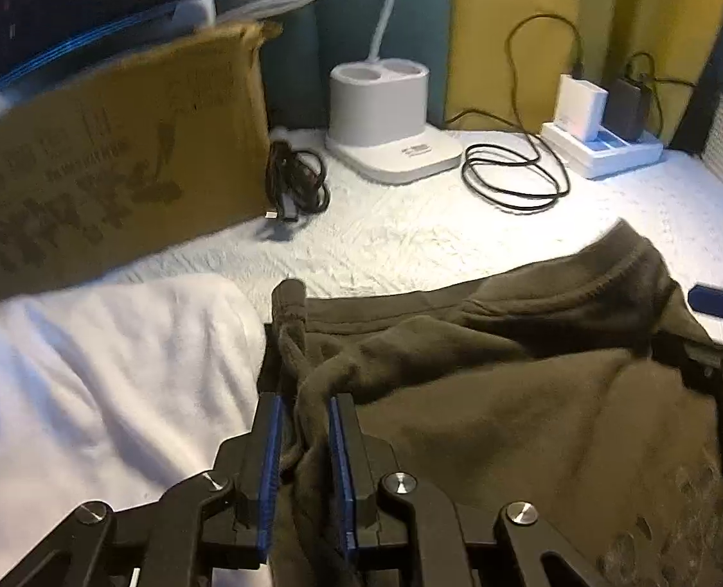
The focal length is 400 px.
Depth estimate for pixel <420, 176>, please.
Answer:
300mm
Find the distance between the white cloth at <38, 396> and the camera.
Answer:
112mm
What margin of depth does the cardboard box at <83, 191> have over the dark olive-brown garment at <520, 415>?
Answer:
26mm
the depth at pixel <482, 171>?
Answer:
318mm
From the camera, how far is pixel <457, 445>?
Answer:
140mm
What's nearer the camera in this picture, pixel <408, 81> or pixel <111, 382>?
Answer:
pixel <111, 382>
